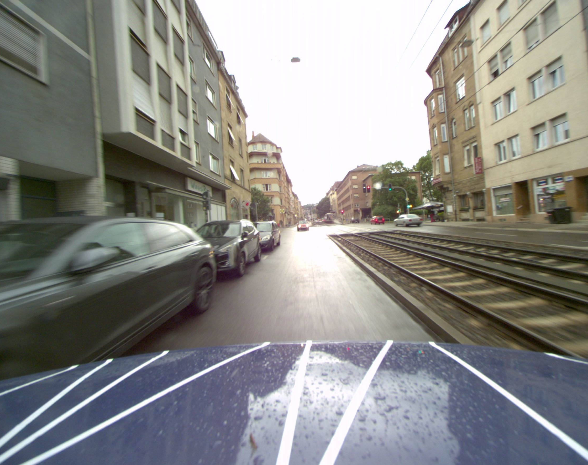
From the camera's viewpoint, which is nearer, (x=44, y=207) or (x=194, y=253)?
(x=194, y=253)

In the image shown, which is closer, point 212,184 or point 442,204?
point 212,184

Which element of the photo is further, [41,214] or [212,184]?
[212,184]

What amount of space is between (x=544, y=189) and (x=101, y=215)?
24.6 metres

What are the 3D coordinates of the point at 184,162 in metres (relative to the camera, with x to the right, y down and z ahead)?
(-5.18, -3.35, 11.69)

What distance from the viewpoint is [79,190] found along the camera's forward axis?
7995 millimetres

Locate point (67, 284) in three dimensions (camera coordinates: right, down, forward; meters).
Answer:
(-1.83, 0.42, 2.09)

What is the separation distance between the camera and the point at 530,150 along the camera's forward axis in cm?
1568

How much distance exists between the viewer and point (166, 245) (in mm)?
3749

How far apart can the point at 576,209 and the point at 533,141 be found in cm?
547

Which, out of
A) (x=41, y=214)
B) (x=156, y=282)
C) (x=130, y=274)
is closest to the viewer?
(x=130, y=274)

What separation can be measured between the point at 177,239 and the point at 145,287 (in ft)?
4.83

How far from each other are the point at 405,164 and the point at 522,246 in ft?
185

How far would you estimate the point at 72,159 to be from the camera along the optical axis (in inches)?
291

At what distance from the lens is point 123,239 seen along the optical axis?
3.02 meters

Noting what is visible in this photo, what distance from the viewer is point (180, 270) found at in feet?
12.1

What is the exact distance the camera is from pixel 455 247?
10.6m

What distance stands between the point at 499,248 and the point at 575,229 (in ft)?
25.7

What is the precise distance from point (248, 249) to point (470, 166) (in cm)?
2447

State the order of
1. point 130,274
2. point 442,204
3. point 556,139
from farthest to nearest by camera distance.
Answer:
point 442,204 → point 556,139 → point 130,274

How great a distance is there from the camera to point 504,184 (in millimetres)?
18217

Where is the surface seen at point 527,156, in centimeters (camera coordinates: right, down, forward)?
(1697, -544, 1590)

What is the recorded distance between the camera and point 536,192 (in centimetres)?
1575
